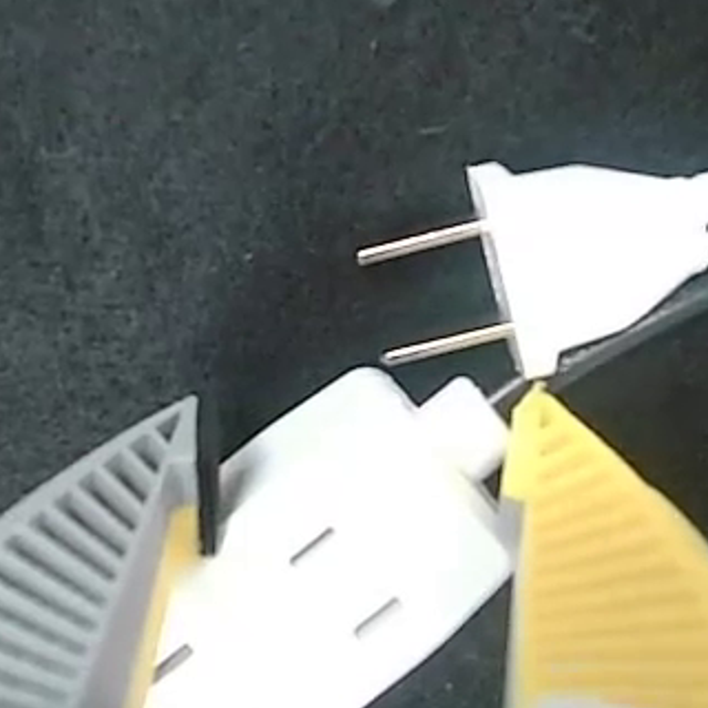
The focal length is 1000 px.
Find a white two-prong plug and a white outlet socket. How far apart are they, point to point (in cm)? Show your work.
White two-prong plug: pixel (585, 246), depth: about 11.1 cm
White outlet socket: pixel (330, 578), depth: about 11.7 cm
Offset in the image plane: about 4.7 cm
Depth offset = 11.7 - 11.1 = 0.6 cm
Total distance = sqrt(offset in the image plane^2 + depth offset^2) = sqrt(4.7^2 + 0.6^2) = 4.7 cm
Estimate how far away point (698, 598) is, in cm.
9.0
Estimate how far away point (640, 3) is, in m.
0.12
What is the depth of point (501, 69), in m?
0.12
